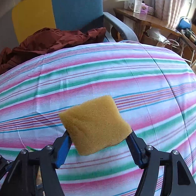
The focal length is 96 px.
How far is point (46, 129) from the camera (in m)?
0.16
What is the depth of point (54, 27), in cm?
50.3
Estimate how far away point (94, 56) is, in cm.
23.5
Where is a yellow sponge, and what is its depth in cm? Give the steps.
Pixel: (95, 124)
Endpoints: (70, 137), (119, 113)
Apparent span = √((119 − 70)² + (137 − 113)²) = 55 px
Real span ≈ 5.8 cm
Distance from the camera = focal length × real span ÷ apparent span = 96 × 5.8 ÷ 55 = 10.1 cm
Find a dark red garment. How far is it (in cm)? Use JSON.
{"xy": [50, 41], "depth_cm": 30.3}
